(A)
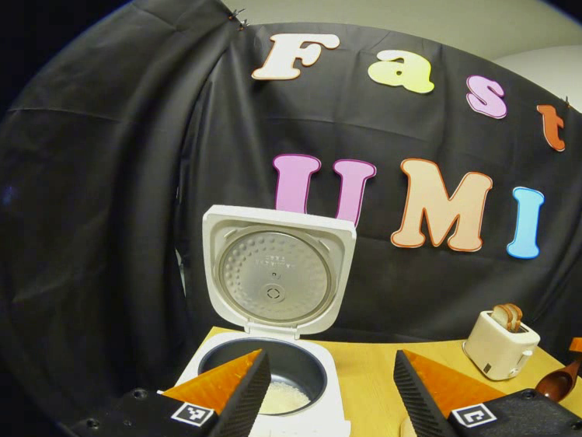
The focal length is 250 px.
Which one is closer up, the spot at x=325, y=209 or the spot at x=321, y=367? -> spot at x=321, y=367
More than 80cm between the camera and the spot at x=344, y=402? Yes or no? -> no
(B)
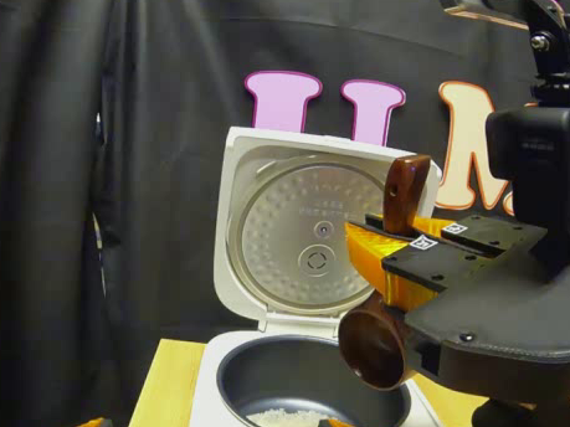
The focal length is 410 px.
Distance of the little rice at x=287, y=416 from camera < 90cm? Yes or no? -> yes
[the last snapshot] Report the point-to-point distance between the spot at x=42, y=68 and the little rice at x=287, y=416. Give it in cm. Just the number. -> 68.6
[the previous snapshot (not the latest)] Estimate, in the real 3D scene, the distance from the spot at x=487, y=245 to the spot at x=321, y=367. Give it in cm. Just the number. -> 68.0
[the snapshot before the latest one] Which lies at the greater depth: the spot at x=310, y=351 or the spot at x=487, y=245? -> spot at x=487, y=245
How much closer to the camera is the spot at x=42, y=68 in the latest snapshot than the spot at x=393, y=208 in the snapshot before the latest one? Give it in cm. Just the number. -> 17.3
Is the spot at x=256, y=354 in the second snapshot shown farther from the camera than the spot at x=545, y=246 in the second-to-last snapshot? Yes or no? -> no
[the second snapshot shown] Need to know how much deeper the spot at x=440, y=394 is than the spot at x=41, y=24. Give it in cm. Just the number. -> 14.4
